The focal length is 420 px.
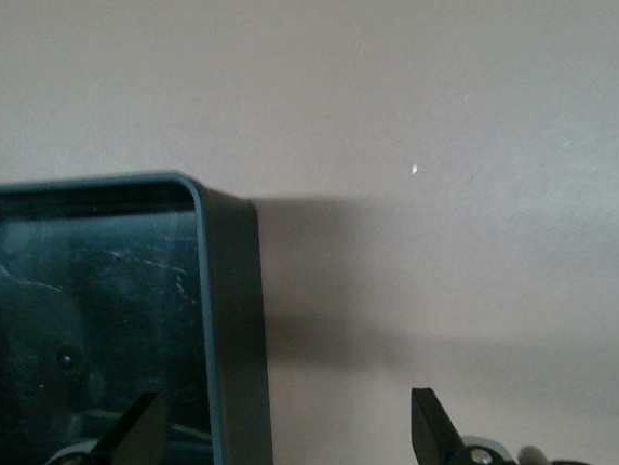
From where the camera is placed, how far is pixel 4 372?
302 millimetres

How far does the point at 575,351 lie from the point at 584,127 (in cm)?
13.1

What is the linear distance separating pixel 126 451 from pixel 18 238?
23.8 cm

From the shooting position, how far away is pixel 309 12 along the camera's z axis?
255 mm

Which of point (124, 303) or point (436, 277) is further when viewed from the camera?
point (124, 303)

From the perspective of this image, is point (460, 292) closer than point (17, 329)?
Yes

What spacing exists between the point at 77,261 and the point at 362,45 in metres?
0.233

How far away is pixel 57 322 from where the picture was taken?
0.955 ft

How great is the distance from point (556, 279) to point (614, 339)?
0.048m

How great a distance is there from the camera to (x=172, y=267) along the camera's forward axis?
0.272 m

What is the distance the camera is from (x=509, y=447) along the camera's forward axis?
252 mm

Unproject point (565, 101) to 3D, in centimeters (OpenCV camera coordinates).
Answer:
(14.6, -7.5, 23.6)

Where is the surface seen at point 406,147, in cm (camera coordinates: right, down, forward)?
(5.9, -5.1, 25.4)

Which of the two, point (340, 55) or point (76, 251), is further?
point (76, 251)

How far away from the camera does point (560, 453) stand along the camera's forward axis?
247 mm

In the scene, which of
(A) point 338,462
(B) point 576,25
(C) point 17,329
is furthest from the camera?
(C) point 17,329

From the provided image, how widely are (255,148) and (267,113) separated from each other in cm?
2.3

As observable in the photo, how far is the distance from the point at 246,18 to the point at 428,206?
0.530ft

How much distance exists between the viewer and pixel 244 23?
26.4 centimetres

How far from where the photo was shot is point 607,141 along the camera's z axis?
233mm

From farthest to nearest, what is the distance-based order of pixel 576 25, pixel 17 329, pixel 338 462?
pixel 17 329
pixel 338 462
pixel 576 25

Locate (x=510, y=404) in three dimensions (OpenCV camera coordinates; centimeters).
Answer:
(12.4, 10.7, 25.2)

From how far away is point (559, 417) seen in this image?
9.72 inches
